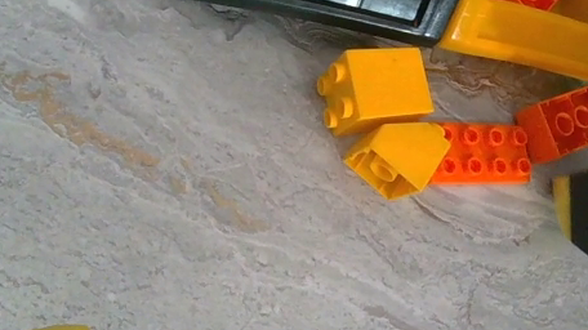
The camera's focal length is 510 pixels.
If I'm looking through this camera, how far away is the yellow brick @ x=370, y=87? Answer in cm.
22.2 cm.

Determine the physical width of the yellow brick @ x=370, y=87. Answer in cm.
3.3 cm.

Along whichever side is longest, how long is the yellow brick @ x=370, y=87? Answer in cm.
4.7 cm.

